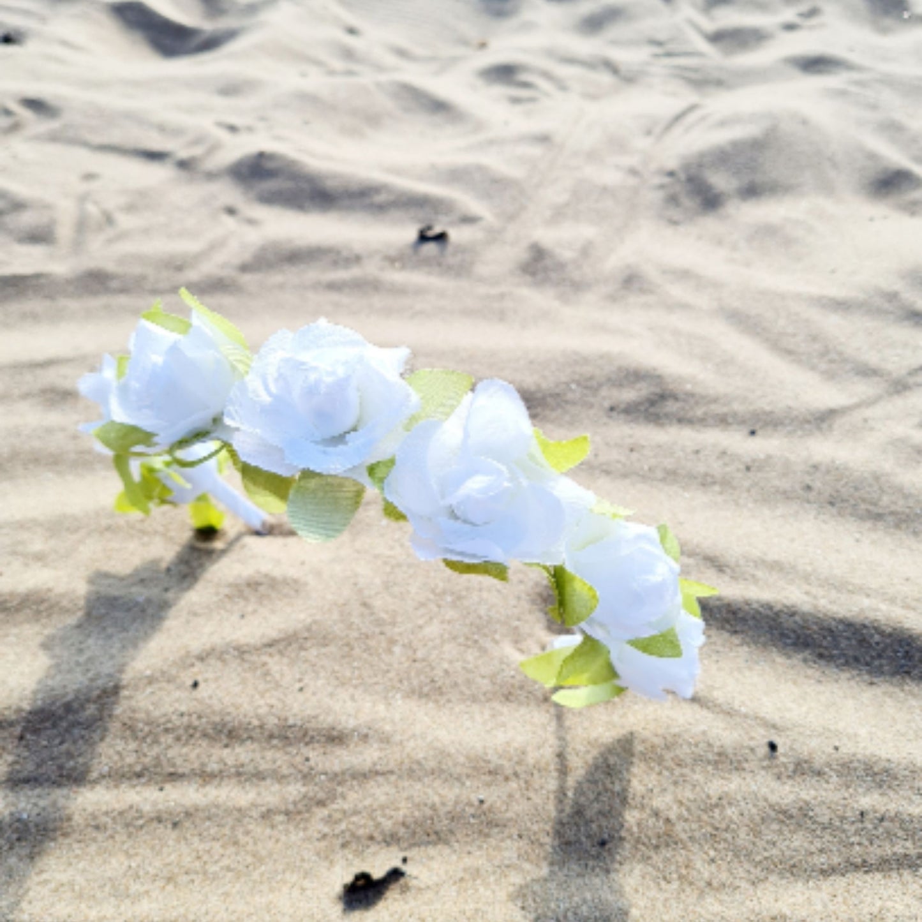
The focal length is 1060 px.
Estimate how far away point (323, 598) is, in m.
0.396
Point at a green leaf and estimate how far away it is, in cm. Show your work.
Position in the image: (226, 331)
Opposite edges: (184, 289), (250, 365)
Apparent size = √((250 - 184)² + (365 - 289)²) = 101 px
Actual size ≈ 2.6 cm
Distance = focal length · actual size / apparent size = 1060 · 2.6 / 101 = 27.3 cm
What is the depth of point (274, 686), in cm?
36.5
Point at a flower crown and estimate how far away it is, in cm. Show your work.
Position in the image: (416, 468)
Opposite edges: (107, 358), (702, 625)
Apparent size = √((702 - 107)² + (625 - 358)²) = 652 px
Actual size ≈ 14.9 cm
Distance = focal length · actual size / apparent size = 1060 · 14.9 / 652 = 24.2 cm
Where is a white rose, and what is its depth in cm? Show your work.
Position in the image: (484, 485)
Opposite edges: (406, 437), (563, 536)
Apparent size = √((563 - 406)² + (536 - 437)²) = 186 px
Actual size ≈ 3.9 cm
Distance = focal length · actual size / apparent size = 1060 · 3.9 / 186 = 22.2 cm
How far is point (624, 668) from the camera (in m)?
0.277
